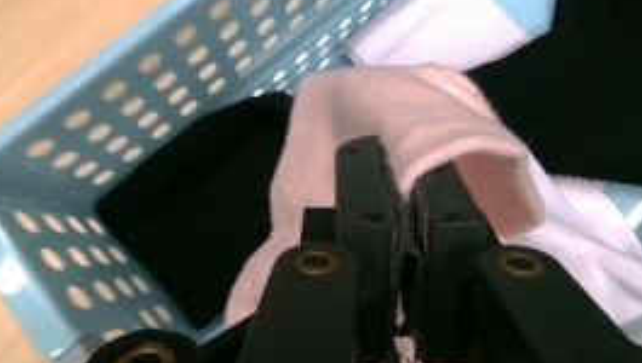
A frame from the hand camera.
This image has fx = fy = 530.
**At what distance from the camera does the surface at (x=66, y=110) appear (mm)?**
The depth is 169 mm.

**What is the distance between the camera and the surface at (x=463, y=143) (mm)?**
Estimated at 102 mm.

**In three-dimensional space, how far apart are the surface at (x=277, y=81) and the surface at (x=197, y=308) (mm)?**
approx 107 mm

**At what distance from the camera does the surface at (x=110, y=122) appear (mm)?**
191 mm from the camera.

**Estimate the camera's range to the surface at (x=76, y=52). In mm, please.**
The surface at (x=76, y=52) sits about 255 mm away.

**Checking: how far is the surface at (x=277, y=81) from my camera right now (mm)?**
Around 245 mm.

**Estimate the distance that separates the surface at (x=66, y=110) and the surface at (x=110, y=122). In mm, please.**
About 22 mm.

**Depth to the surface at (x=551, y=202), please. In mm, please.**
The camera is 207 mm from the surface at (x=551, y=202).

